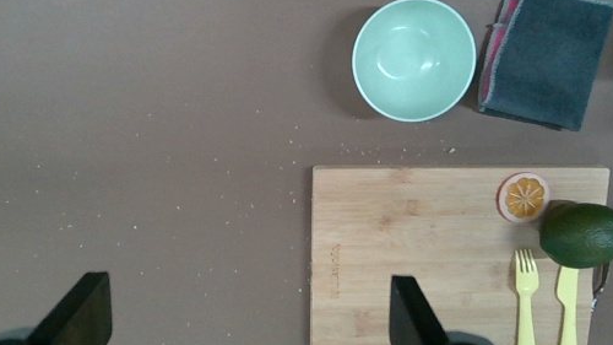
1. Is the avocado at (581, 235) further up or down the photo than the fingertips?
In the photo, the avocado at (581, 235) appears further up.
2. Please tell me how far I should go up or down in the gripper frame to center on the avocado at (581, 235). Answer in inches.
The gripper's vertical error to the avocado at (581, 235), expressed in its own frame, is 3.8 inches down.
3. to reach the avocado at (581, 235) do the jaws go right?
Yes
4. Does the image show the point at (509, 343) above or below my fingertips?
The point at (509, 343) appears below the fingertips in the image.
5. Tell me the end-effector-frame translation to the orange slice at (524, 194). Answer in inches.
The fingertips will meet the orange slice at (524, 194) after a gripper-frame move of 10.8 inches to the right, 2.7 inches down and 13.6 inches forward.
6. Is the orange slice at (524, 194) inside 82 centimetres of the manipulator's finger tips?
Yes
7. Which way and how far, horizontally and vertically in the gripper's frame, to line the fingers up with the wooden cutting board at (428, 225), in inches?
Move 6.8 inches to the right and 4.2 inches down.
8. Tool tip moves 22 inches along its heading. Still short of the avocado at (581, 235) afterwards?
No
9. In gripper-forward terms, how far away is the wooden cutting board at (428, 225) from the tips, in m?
Something like 0.351 metres.
